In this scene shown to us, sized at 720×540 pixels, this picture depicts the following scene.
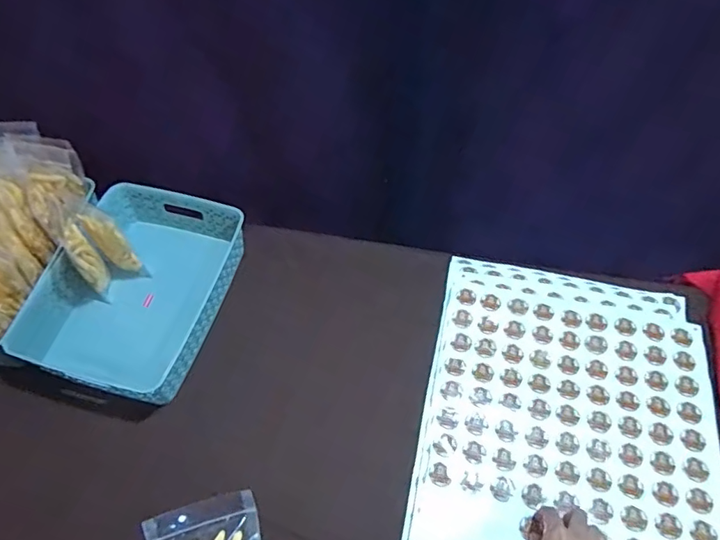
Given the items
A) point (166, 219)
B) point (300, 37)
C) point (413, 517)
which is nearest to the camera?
point (413, 517)

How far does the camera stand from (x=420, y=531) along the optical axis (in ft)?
1.871

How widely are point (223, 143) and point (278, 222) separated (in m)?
0.153

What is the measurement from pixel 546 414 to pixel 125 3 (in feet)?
2.415

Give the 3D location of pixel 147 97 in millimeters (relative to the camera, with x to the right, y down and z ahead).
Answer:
(-303, -241, 741)

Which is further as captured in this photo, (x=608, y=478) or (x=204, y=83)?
(x=204, y=83)

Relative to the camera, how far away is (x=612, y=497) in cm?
60.0

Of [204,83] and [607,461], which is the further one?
[204,83]

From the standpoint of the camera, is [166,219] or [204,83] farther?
[166,219]

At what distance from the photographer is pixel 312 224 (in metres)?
0.877

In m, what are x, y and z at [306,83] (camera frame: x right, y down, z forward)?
(-0.080, -0.271, 0.777)

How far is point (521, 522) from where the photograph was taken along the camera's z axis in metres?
0.584

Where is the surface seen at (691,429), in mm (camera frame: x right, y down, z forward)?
(430, 209, 651)

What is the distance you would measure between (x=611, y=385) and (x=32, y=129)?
0.896m

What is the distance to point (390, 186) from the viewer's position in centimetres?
84.0

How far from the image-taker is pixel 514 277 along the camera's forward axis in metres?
0.799

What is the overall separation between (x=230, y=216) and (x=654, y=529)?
707 mm

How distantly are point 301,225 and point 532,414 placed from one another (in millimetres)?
476

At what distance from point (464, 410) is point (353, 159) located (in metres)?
0.426

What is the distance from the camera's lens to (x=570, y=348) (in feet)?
2.365

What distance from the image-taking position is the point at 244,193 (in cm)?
85.2

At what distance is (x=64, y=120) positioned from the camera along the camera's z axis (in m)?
0.745

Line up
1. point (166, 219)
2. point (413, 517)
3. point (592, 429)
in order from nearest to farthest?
1. point (413, 517)
2. point (592, 429)
3. point (166, 219)
